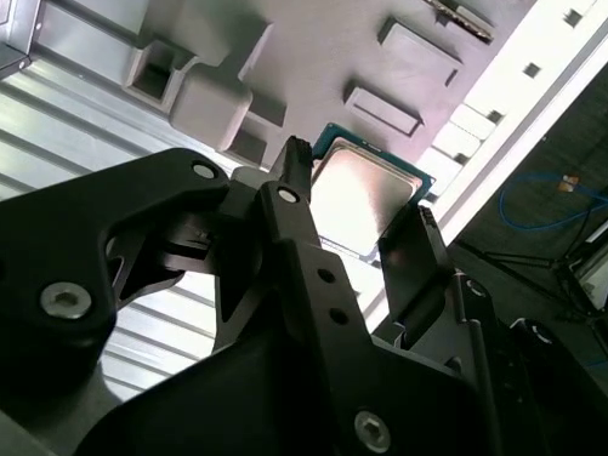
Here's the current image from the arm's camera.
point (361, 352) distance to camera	75 millimetres
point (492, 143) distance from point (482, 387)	318 millimetres
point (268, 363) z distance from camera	76 millimetres
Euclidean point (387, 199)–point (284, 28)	216 millimetres
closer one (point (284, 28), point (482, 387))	point (482, 387)
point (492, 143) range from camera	364 millimetres
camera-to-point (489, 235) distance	1430 millimetres
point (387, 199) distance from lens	145 millimetres
